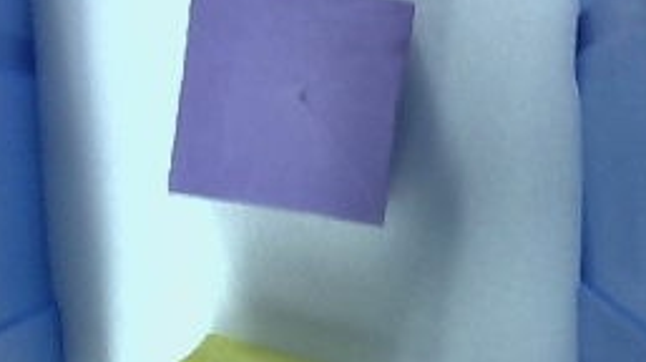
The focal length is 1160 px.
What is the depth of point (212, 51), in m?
0.31
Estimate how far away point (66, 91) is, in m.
0.38
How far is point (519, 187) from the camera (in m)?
0.37
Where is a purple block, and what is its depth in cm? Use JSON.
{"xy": [295, 64], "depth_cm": 31.4}
